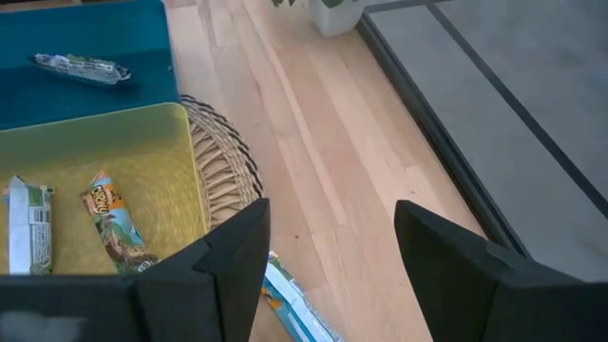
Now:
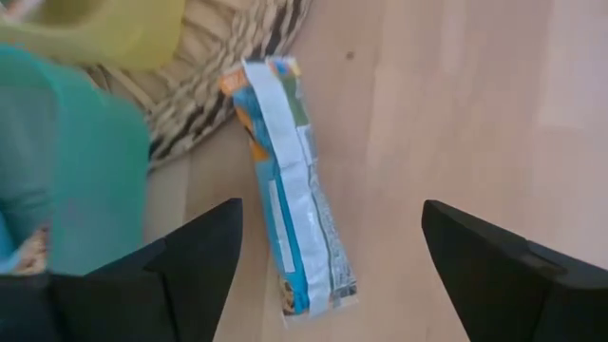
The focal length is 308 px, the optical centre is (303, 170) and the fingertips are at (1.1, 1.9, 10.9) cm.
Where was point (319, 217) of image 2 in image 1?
[319, 321]
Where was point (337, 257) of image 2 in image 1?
[338, 340]
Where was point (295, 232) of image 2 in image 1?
[312, 334]
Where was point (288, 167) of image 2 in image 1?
[293, 302]
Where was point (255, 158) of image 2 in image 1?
[274, 307]
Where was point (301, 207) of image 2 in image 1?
[308, 319]
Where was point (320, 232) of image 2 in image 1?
[323, 328]
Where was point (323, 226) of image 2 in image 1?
[323, 325]
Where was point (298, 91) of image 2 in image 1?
[281, 264]
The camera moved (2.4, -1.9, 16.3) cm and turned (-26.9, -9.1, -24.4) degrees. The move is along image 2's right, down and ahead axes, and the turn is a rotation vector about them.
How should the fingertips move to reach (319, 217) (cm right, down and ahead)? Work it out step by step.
Match in image 1: (319, 321)
Lens distortion: small
With the camera's turn undone = (319, 321) rotated by (26.9, 9.1, 24.4) degrees = (335, 174)
Parallax in y = 174 - 217 = -43 px
Pixels from centre = 174 - 170 = 4 px
Depth = (focal length * move down - pixels from centre * move ahead) / parallax = (308 * (-1.9) - 4 * 16.3) / (-43) = (-585.2 - 65.2) / (-43) = -650.4 / (-43) = 15.1 cm
Right of the camera = (x - centre x) * depth / focal length = (319 - 303) * 15.1 / 308 = 0.8 cm
Down from the camera = (y - centre y) * depth / focal length = (217 - 170) * 15.1 / 308 = 2.3 cm
Offset = (right, down, depth) - fingertips = (0.8, 2.3, 15.1) - (1.1, 1.9, 10.9) = (-0.3, 0.4, 4.2) cm
If I closed now, would that point be between the fingertips? no
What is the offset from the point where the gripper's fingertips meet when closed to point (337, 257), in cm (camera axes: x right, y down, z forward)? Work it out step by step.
Match in image 1: (338, 340)
Lens distortion: small
With the camera's turn undone = (338, 340) rotated by (26.9, 9.1, 24.4) degrees = (343, 194)
Parallax in y = 194 - 257 = -63 px
Pixels from centre = 194 - 170 = 24 px
Depth = (focal length * move down - pixels from centre * move ahead) / parallax = (308 * (-1.9) - 24 * 16.3) / (-63) = (-585.2 - 391.2) / (-63) = -976.4 / (-63) = 15.5 cm
Right of the camera = (x - centre x) * depth / focal length = (337 - 303) * 15.5 / 308 = 1.7 cm
Down from the camera = (y - centre y) * depth / focal length = (257 - 170) * 15.5 / 308 = 4.4 cm
Offset = (right, down, depth) - fingertips = (1.7, 4.4, 15.5) - (1.1, 1.9, 10.9) = (0.6, 2.5, 4.6) cm
If I closed now, would that point be between the fingertips? no
